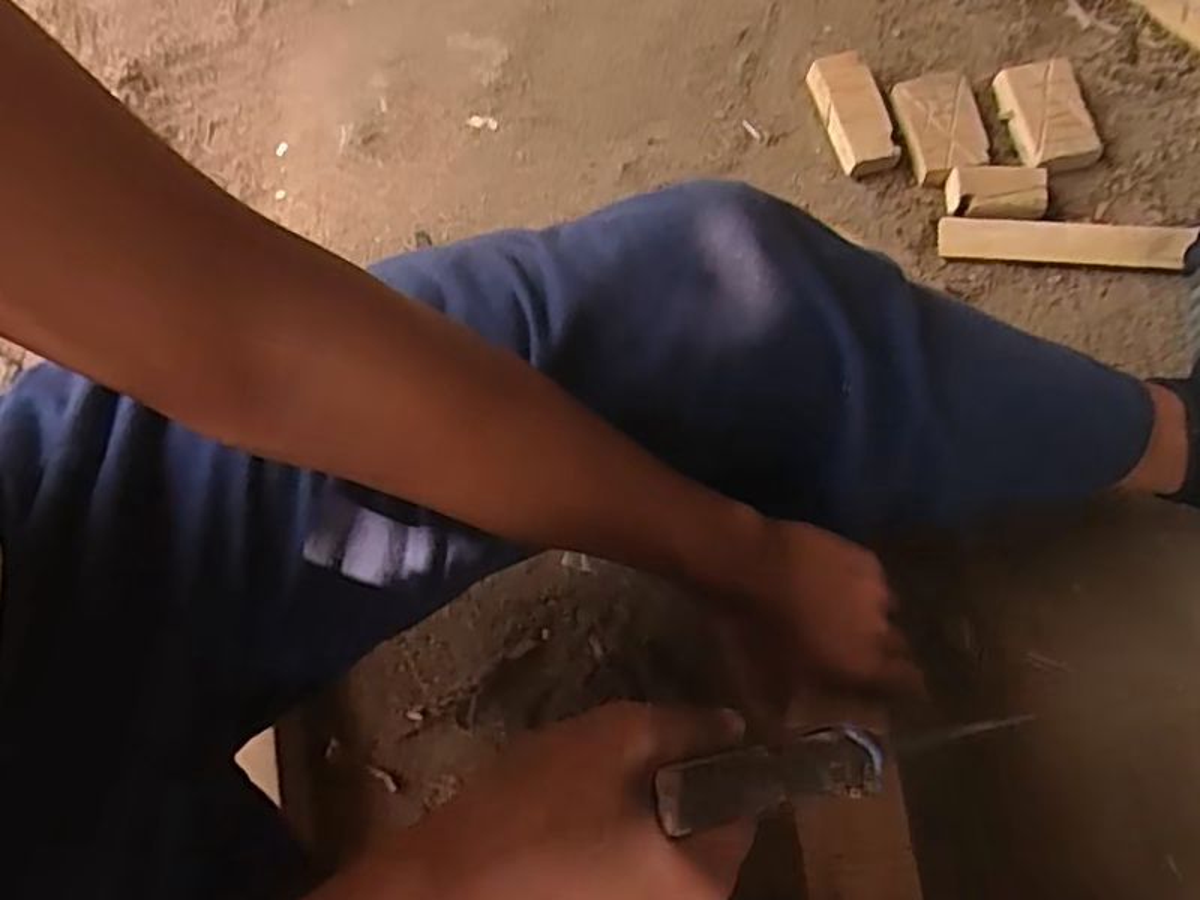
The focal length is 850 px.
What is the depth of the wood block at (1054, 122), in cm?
68.3
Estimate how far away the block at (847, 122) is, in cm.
69.1
